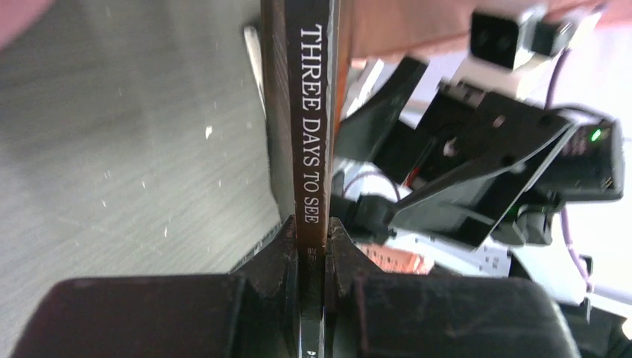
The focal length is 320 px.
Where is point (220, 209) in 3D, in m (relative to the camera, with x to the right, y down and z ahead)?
(-0.110, 0.033, 0.374)

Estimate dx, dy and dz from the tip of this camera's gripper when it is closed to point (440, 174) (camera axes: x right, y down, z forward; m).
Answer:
(0.100, -0.023, 0.103)

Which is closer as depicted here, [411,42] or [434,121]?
[434,121]

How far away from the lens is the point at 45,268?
220 mm

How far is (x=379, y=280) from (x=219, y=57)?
32.4cm

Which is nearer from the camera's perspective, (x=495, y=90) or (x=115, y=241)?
(x=495, y=90)

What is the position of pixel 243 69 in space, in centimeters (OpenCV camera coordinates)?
(-7.8, -12.1, 34.7)

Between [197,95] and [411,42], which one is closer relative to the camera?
[197,95]

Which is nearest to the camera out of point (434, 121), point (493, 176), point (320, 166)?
point (320, 166)

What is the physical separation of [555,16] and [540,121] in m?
0.077

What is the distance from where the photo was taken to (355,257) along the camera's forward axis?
0.091 m

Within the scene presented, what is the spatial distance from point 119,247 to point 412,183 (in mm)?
250

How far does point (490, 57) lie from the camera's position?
0.240 m

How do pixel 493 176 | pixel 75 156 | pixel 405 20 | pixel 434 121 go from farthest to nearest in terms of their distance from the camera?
1. pixel 405 20
2. pixel 434 121
3. pixel 75 156
4. pixel 493 176

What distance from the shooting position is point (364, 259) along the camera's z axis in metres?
0.090

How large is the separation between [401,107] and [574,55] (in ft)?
1.757

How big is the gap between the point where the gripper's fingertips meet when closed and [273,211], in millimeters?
343

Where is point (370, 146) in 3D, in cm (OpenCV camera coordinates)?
(4.7, -3.0, 27.9)

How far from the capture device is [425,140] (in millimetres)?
257

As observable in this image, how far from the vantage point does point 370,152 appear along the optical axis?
28.3cm

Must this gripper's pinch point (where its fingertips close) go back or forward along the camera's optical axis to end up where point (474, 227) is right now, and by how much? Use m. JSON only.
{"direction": "forward", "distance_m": 0.069}

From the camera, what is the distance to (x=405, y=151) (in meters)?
0.268

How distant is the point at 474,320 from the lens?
31 mm

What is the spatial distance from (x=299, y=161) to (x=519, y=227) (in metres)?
0.297

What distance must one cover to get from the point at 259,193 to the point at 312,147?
0.368m

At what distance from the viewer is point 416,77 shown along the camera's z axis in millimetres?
264

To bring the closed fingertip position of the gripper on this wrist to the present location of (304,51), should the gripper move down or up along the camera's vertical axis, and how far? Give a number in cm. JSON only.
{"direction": "up", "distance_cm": 4.4}
